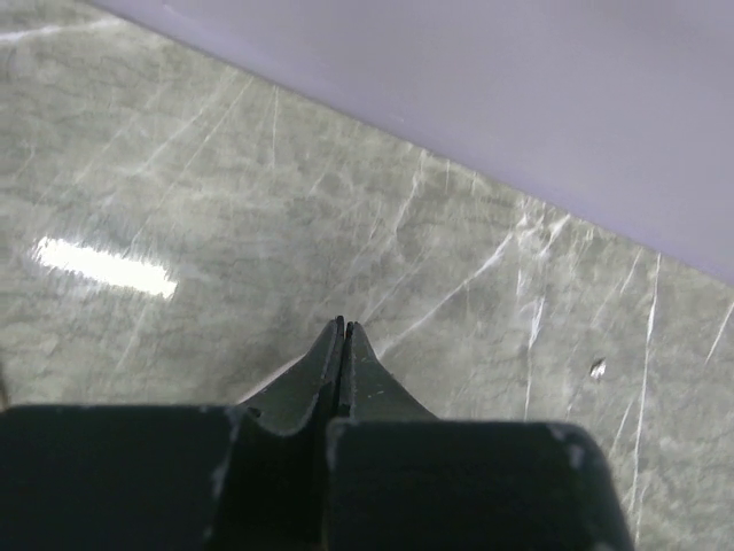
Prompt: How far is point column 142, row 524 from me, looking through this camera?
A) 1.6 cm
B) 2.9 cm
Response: B)

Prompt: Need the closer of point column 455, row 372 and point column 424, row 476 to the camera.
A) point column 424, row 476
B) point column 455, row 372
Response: A)

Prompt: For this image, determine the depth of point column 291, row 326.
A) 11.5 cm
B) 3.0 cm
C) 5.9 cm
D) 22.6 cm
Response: D)

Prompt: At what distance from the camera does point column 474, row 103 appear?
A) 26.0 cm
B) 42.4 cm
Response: A)

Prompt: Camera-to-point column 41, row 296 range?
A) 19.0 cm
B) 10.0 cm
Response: A)

